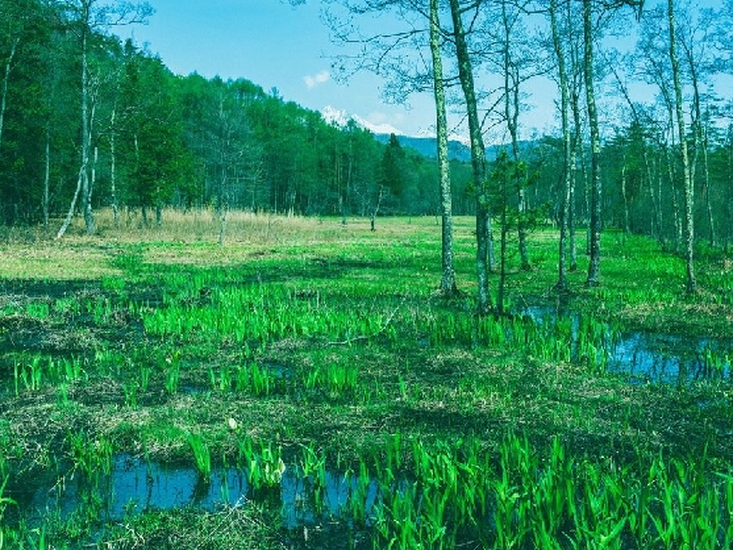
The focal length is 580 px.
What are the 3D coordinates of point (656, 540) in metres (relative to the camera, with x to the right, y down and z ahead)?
(1.79, 1.64, 3.37)

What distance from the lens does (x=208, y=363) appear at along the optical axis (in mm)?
8588

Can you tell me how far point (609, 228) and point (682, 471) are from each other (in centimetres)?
6210

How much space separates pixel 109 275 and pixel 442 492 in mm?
15814

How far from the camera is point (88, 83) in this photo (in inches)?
1150

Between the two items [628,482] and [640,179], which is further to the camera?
[640,179]

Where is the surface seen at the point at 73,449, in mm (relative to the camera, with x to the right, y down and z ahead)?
(-2628, 1578, 5409)

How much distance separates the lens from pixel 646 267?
69.2 ft

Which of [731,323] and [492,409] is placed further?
[731,323]

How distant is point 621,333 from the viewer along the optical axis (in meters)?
10.3

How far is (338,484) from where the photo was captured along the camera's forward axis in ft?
15.9

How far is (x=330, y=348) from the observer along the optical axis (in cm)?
933

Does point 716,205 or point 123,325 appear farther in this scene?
point 716,205

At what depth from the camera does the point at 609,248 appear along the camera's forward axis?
107 ft

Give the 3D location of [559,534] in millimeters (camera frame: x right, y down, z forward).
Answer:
(1338, 1799, 3833)

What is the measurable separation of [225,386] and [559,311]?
807 centimetres

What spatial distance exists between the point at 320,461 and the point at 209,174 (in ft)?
155

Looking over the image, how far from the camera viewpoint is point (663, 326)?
1067 cm

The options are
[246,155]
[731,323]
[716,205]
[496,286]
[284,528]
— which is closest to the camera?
[284,528]

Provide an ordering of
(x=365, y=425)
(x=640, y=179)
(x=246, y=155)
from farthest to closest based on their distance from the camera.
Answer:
1. (x=640, y=179)
2. (x=246, y=155)
3. (x=365, y=425)

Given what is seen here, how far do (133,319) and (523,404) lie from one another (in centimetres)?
833

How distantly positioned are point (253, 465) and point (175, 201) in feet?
228

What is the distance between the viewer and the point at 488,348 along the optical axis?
9.13 meters
